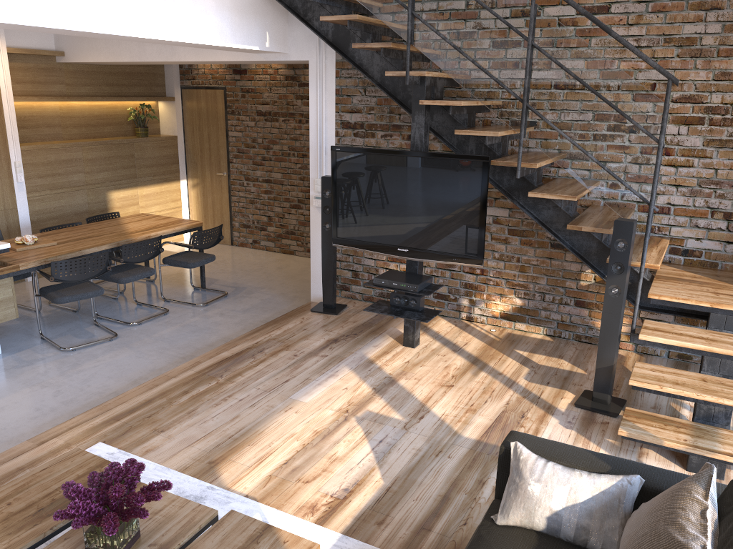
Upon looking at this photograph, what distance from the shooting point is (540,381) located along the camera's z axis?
439cm

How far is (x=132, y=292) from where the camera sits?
22.2 ft

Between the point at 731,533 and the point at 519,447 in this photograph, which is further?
the point at 519,447

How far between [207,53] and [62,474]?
464 centimetres

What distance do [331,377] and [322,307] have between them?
1.43 metres

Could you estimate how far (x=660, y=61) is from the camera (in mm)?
4349

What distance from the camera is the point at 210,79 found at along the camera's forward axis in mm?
8382

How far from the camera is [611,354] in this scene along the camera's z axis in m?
3.91

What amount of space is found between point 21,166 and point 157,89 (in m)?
2.36

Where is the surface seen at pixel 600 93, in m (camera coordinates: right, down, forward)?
(1.36, -1.11, 3.70)

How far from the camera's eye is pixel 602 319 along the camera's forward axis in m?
3.89

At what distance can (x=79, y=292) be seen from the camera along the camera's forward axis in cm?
535

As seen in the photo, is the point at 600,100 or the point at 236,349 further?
the point at 236,349

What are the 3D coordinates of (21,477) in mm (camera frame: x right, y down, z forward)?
(-1411, 794, 2598)

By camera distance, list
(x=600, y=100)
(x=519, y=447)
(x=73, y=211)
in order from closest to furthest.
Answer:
1. (x=519, y=447)
2. (x=600, y=100)
3. (x=73, y=211)

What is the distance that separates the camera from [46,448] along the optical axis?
3.46 meters

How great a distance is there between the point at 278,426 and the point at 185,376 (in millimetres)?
986

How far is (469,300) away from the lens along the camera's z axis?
17.9 ft

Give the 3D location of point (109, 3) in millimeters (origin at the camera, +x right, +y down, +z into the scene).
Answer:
(-1626, -1778, 4021)

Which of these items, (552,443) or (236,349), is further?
(236,349)

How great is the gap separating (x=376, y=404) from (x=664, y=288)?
1965 mm

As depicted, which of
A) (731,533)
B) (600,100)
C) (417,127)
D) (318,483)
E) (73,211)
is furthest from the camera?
(73,211)

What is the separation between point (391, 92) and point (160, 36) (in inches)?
67.0
